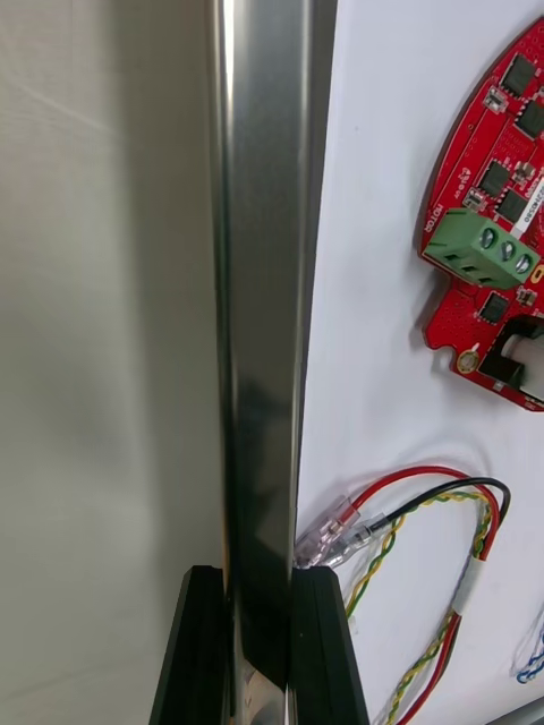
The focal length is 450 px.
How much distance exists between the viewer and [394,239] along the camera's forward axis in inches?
5.03

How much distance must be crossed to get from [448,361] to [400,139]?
7.4 centimetres

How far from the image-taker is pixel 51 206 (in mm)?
97

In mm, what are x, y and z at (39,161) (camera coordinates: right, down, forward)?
(-47, -42, 93)

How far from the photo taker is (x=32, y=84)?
88 millimetres

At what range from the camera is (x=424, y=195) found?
125 millimetres

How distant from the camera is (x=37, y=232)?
3.87 inches

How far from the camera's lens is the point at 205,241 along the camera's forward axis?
10.9 cm

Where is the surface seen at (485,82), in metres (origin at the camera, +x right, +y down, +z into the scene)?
(0.059, -0.074, 0.116)

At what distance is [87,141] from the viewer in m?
0.095

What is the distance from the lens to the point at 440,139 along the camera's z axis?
0.120 meters

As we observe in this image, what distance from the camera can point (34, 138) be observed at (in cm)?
9.2

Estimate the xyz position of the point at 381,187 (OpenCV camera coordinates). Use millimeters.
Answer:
(32, -47, 120)
